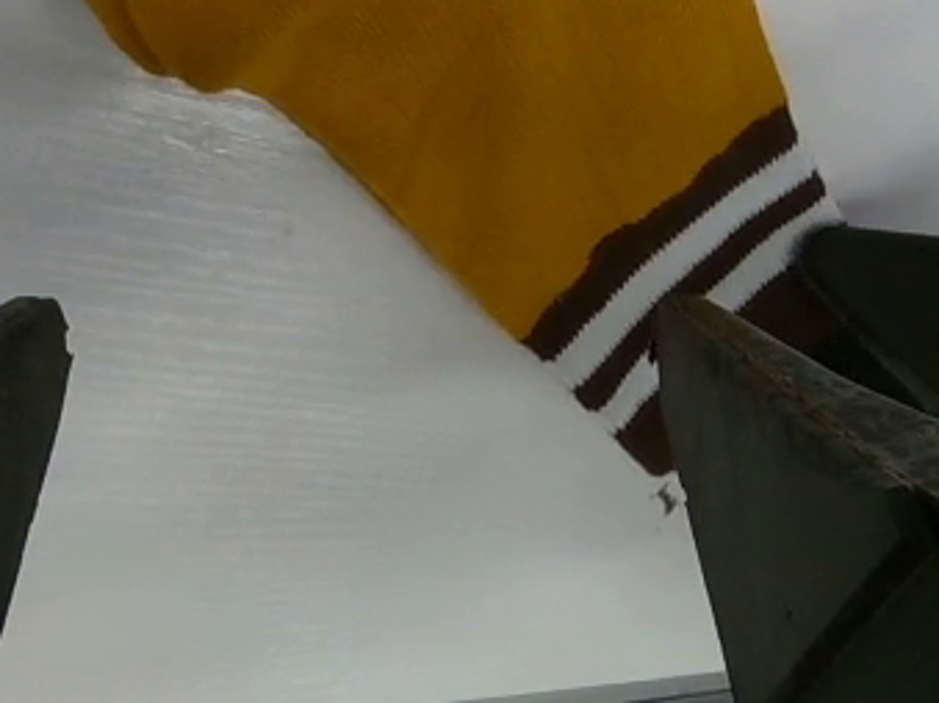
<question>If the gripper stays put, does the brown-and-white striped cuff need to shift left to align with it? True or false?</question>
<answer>True</answer>
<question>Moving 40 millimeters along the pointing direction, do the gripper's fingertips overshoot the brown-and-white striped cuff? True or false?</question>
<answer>False</answer>
